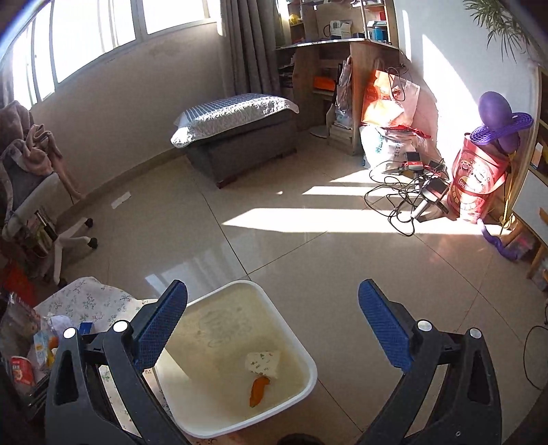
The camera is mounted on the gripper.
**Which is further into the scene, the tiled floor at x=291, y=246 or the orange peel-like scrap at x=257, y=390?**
I'd go with the tiled floor.

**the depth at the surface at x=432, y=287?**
Close to 0.52m.

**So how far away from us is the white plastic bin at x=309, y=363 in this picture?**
About 0.23m from the camera.

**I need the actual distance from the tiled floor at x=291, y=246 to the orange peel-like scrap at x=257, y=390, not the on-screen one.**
It comes to 0.48m.

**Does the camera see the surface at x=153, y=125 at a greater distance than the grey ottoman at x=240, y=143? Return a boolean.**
true

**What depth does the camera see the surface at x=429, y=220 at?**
Somewhere near 0.71m.

